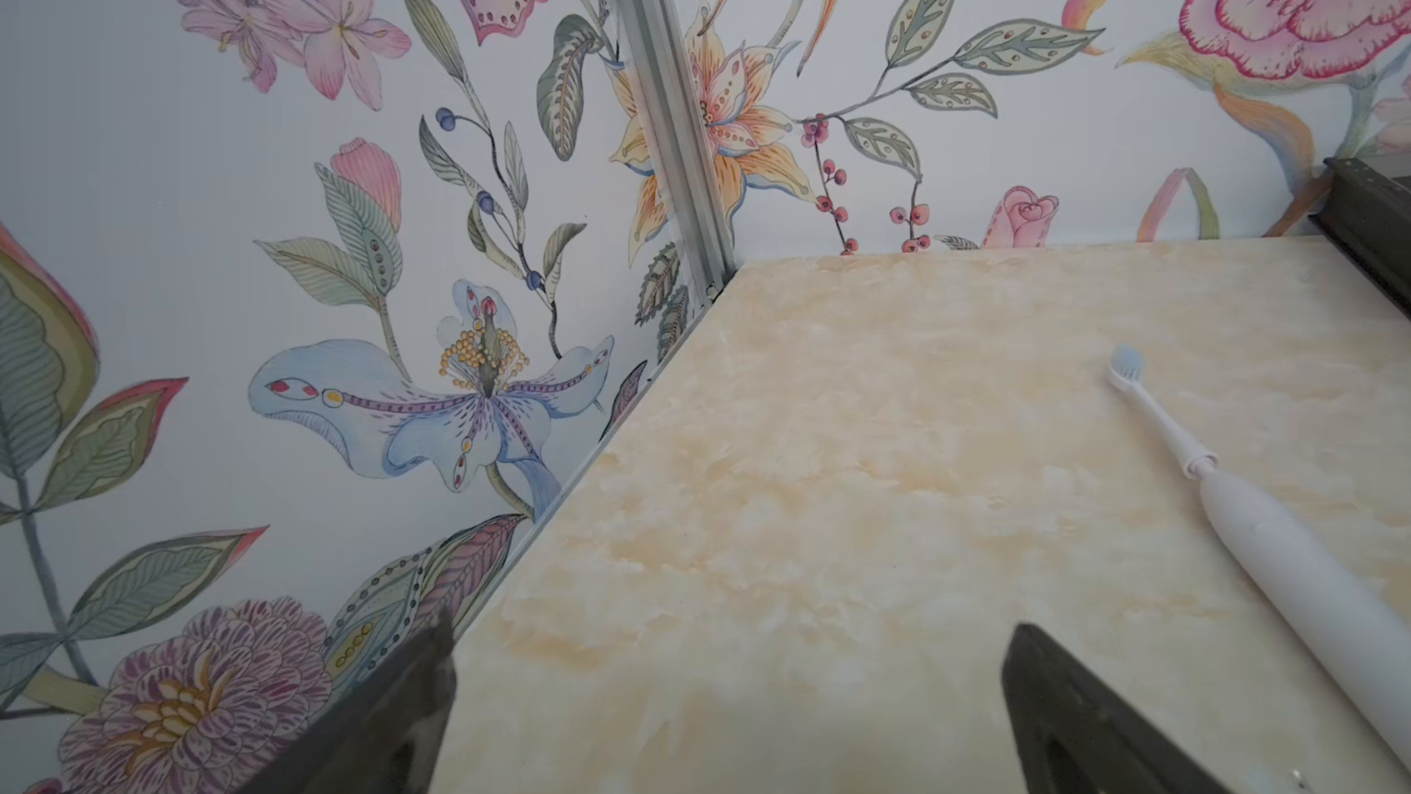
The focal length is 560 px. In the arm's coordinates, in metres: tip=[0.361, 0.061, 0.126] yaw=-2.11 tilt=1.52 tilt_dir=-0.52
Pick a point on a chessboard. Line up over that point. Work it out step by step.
Chessboard: at (1386, 217)
Where the gripper would land: below the image
Gap right in the image ~ 0.343 m
Gap up in the image ~ 0.237 m
Image right, in the arm's axes = (cos(yaw), sin(yaw)) = (cos(-2.11), sin(-2.11)) = (-0.513, -0.858)
Image up, in the arm's axes = (-sin(yaw), cos(yaw)) = (0.858, -0.513)
Move = gap right * image right + gap up * image up = 0.343 * (-0.513, -0.858) + 0.237 * (0.858, -0.513) = (0.027, -0.416) m
Target = tip + move = (0.361, 0.061) + (0.027, -0.416) = (0.388, -0.355) m
Length of the move = sqrt(0.027**2 + (-0.416)**2) = 0.417 m
Lined up before moving (within 0.02 m)? 0.417 >= 0.02, so no
